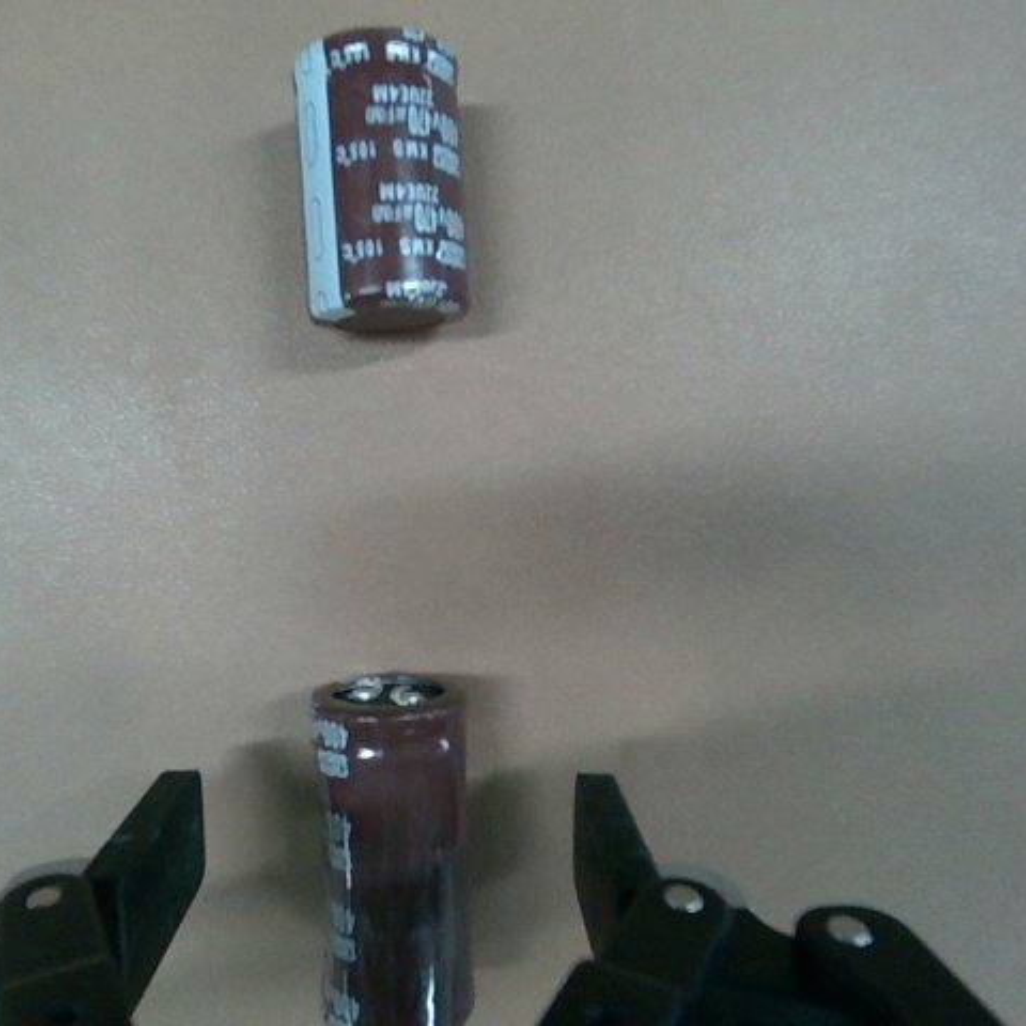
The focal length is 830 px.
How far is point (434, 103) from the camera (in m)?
0.141
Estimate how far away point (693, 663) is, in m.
0.172
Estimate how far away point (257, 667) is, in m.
0.171
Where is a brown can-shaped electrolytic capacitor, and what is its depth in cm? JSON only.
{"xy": [390, 845], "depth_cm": 14.5}
